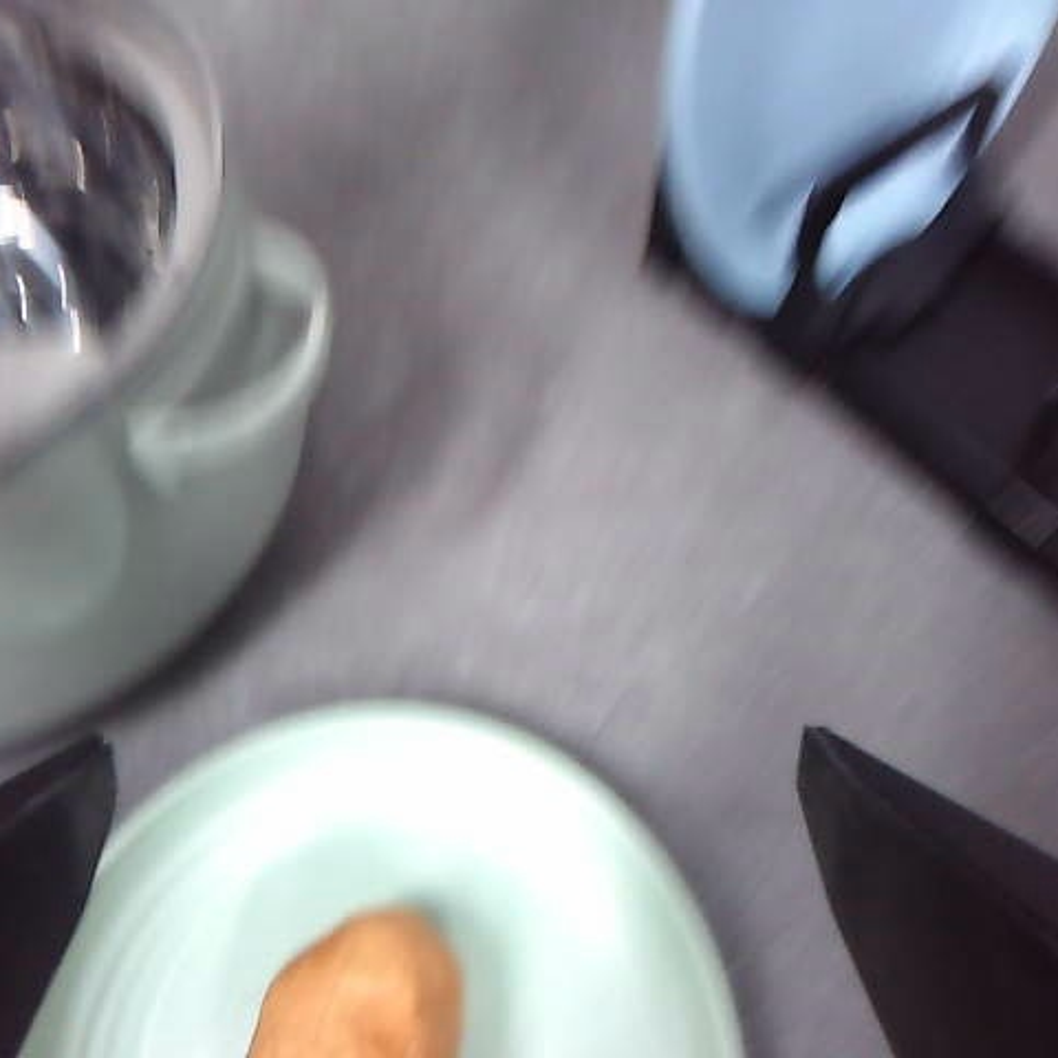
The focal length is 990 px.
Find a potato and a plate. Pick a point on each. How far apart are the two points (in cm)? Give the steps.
Potato: at (369, 988), depth: about 25.2 cm
Plate: at (395, 816), depth: about 32.0 cm
Difference across the image: about 2.3 cm
Depth difference = 32.0 - 25.2 = 6.8 cm
Total distance = sqrt(difference across the image^2 + depth difference^2) = sqrt(2.3^2 + 6.8^2) = 7.2 cm
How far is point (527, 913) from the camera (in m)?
0.304
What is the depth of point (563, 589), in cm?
36.5
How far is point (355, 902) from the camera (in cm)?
31.0
